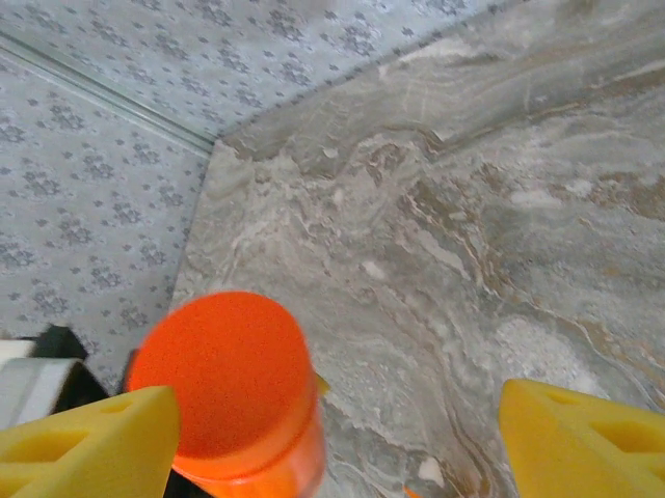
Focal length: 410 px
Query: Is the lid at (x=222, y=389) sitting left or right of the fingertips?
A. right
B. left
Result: B
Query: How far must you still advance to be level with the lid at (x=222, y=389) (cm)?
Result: 1.2 cm
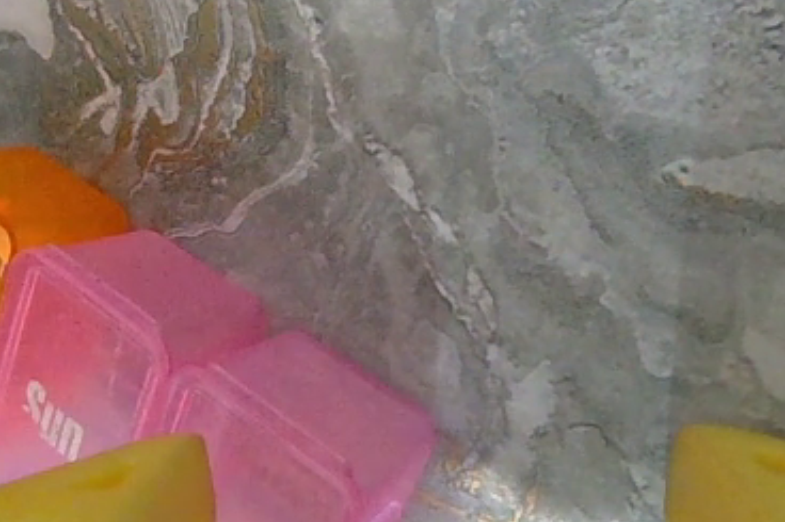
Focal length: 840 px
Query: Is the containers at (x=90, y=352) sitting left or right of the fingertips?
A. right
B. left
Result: B
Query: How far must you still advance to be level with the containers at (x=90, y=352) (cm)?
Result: 1.4 cm
